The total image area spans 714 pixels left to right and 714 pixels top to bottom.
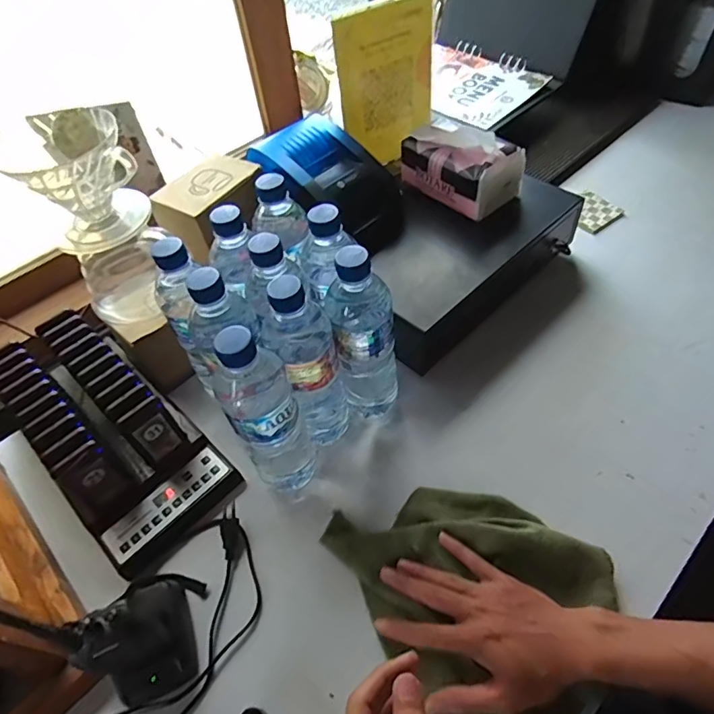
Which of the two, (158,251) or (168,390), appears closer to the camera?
(158,251)

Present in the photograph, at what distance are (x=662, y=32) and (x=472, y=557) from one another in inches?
39.95

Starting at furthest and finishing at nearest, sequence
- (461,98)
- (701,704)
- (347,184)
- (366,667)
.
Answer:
1. (461,98)
2. (347,184)
3. (366,667)
4. (701,704)

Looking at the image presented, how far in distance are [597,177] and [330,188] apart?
477 mm

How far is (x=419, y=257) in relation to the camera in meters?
0.63

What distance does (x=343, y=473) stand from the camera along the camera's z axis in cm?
55.7

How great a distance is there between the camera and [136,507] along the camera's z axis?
522mm

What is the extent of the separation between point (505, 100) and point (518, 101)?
0.92 inches

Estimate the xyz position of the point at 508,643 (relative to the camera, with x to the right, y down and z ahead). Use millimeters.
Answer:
(121, 230, 396)

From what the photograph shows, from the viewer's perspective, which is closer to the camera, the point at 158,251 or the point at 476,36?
the point at 158,251

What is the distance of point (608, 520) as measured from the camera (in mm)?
507

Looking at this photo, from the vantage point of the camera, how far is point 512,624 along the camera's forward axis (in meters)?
0.41

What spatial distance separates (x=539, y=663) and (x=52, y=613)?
1.398 feet

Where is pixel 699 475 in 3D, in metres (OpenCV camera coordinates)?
(0.357, 0.123, 0.515)

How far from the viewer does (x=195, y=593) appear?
0.49m

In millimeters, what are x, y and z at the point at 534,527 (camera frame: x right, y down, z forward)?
(167, 161, 465)

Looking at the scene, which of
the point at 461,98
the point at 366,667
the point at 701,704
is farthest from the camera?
the point at 461,98

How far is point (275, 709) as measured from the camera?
41.3 cm

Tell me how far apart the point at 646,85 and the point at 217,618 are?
1178 mm

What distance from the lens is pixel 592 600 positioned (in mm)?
439

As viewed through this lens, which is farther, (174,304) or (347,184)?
(347,184)

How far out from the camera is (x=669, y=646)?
0.37 metres

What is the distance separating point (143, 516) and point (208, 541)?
74 mm
